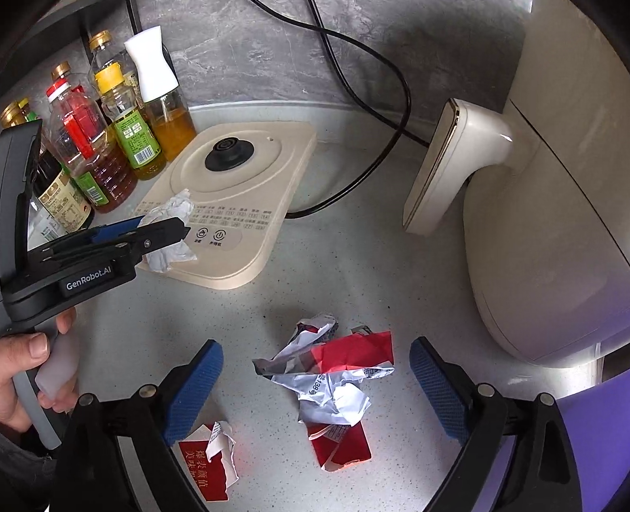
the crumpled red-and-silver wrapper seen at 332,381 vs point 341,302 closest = crumpled red-and-silver wrapper seen at 332,381
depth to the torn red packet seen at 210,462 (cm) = 11
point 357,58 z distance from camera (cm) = 20
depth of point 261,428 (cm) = 13
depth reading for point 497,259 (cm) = 13
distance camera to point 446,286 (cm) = 18
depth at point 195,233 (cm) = 19
